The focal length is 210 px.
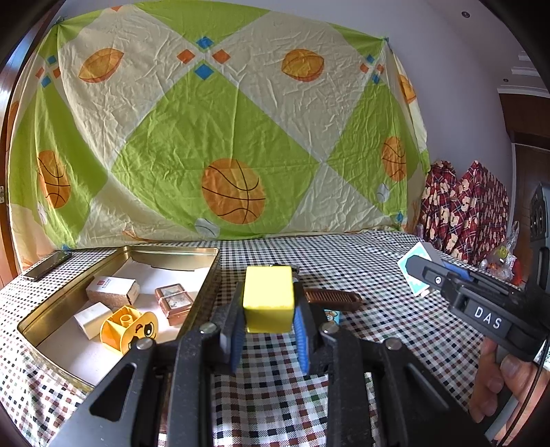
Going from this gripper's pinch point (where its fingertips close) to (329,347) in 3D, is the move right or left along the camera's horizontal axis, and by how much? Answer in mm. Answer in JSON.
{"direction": "right", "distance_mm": 24}

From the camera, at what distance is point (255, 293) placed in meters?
0.101

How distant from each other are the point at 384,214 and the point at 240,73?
24.41 inches

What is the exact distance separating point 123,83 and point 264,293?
22.60 inches

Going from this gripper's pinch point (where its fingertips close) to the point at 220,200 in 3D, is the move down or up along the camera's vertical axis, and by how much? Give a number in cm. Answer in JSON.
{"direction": "up", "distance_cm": 11.5}

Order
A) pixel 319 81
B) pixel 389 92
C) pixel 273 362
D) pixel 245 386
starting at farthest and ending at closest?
pixel 389 92, pixel 319 81, pixel 273 362, pixel 245 386

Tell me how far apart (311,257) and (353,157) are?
1.111 feet

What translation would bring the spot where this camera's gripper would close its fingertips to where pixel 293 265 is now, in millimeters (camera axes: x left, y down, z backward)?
(-50, 27, -283)

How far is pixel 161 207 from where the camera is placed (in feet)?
1.503

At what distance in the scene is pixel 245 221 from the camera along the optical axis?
1.704 ft

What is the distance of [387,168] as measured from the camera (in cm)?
60.4

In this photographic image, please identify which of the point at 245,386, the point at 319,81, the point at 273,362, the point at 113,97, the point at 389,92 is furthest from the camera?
the point at 389,92

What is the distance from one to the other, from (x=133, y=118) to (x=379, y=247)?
27.70 inches

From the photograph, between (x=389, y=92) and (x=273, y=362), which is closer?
(x=273, y=362)

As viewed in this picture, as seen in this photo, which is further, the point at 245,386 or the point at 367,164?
the point at 367,164

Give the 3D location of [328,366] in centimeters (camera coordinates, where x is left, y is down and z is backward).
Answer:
(-2.2, 4.9, -6.5)

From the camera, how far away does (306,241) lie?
561 mm

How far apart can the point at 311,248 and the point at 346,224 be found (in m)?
0.181

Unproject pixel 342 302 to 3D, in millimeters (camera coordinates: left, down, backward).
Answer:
(-96, 87, -253)

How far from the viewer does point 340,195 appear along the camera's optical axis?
57.8 cm

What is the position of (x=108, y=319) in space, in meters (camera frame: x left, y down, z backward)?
(0.154, 0.081, -0.146)

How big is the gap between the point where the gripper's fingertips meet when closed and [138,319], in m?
0.132

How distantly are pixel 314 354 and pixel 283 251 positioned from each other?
0.414 metres

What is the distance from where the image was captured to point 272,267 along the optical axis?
0.116m

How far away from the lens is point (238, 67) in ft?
1.310

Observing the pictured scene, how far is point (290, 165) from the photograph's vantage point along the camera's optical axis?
51.2 cm

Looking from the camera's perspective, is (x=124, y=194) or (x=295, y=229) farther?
(x=295, y=229)
